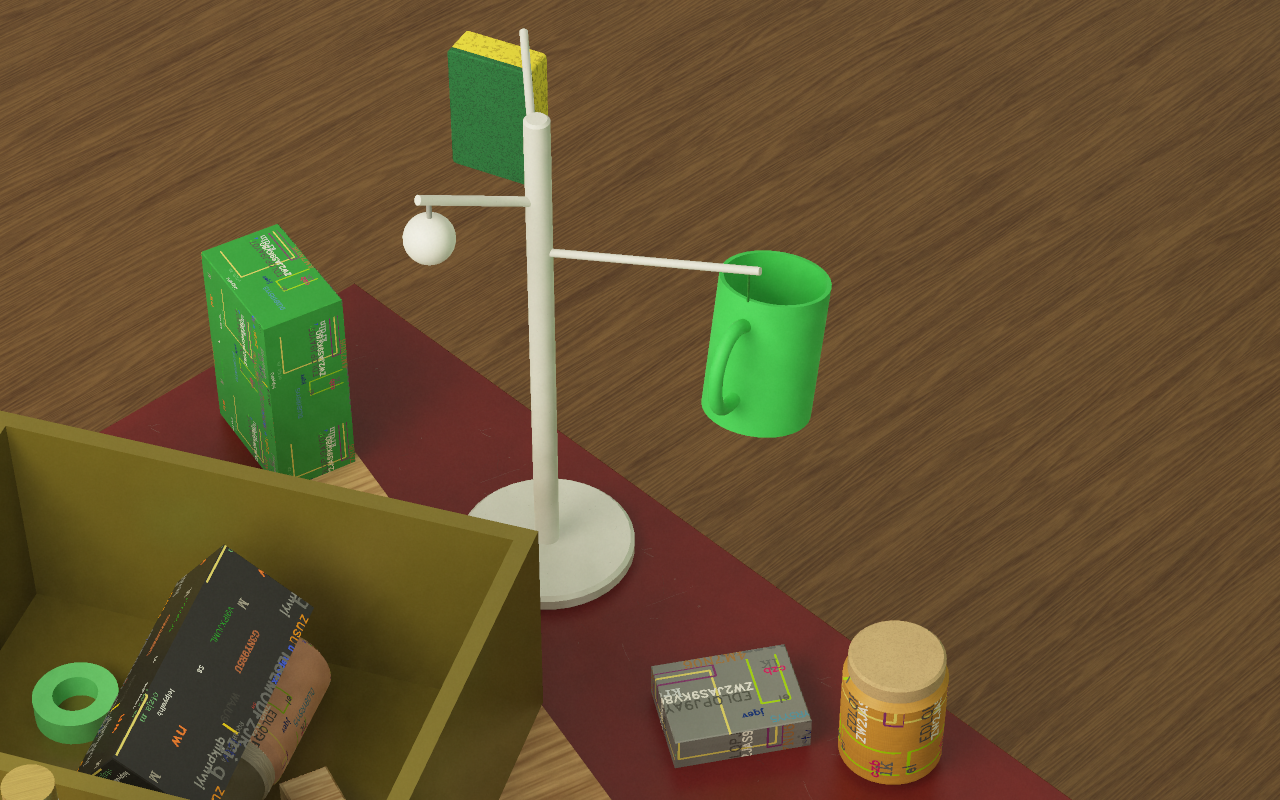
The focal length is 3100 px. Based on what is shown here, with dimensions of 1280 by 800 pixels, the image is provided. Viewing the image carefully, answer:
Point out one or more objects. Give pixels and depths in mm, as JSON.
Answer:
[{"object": "sponge", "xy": [492, 103], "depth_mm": 2240}, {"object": "jar", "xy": [893, 702], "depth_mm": 2079}]

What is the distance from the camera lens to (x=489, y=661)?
202.4cm

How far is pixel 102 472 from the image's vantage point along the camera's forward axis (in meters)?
2.155

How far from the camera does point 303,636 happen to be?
220.5cm

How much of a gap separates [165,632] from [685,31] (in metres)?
2.230

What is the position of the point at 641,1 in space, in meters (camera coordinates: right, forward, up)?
(0.002, 4.198, 0.540)

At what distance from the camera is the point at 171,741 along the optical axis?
6.488 feet

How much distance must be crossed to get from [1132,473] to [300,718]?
1606mm

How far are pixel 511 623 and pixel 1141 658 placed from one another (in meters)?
1.394

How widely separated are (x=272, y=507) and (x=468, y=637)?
0.660 ft

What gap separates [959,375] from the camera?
3636 mm

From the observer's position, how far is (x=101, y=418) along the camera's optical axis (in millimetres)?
3578

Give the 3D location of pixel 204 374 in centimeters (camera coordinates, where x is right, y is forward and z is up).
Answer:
(-34.5, 245.2, 2.0)

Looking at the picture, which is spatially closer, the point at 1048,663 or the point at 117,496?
the point at 117,496

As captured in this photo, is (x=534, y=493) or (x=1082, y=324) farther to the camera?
(x=1082, y=324)

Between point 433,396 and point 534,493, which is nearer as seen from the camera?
point 534,493

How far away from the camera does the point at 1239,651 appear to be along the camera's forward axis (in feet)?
10.858

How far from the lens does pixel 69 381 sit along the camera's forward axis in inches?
142.73
